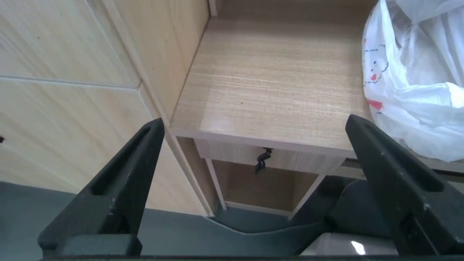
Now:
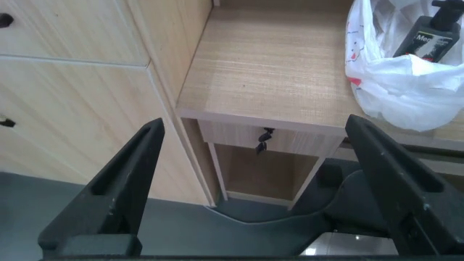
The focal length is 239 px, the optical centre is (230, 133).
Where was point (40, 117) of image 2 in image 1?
[29, 134]
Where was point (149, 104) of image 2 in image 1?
[141, 123]
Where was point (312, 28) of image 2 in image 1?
[313, 40]
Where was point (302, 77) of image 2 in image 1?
[303, 94]
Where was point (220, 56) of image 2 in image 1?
[216, 70]
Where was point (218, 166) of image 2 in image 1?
[216, 179]
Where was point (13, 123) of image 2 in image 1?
[2, 139]
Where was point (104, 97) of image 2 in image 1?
[94, 116]
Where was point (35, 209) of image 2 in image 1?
[30, 218]
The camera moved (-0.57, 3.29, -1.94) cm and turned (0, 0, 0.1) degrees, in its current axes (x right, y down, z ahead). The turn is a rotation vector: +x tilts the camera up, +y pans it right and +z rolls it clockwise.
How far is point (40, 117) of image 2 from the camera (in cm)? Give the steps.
Match in image 1: (29, 134)
Lens distortion: small
Without the rotation = (29, 134) rotated by (0, 0, -0.1) degrees = (29, 134)
Disparity in y = 134 - 117 = 17 px
Pixels from centre = 134 - 133 = 1 px
Depth = (focal length * move down - pixels from centre * move ahead) / disparity = (239 * 3.29 - 1 * (-1.94)) / 17 = (786.31 - (-1.94)) / 17 = 788.25 / 17 = 46.4 cm
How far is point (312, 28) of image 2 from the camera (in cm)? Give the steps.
Match in image 1: (313, 40)
Lens distortion: small
Without the rotation = (313, 40) rotated by (0, 0, -0.1) degrees = (313, 40)
Disparity in y = 40 - 28 = 12 px
Pixels from centre = 40 - 133 = -93 px
Depth = (focal length * move down - pixels from centre * move ahead) / disparity = (239 * 3.29 - (-93) * (-1.94)) / 12 = (786.31 - 180.42) / 12 = 605.89 / 12 = 50.5 cm
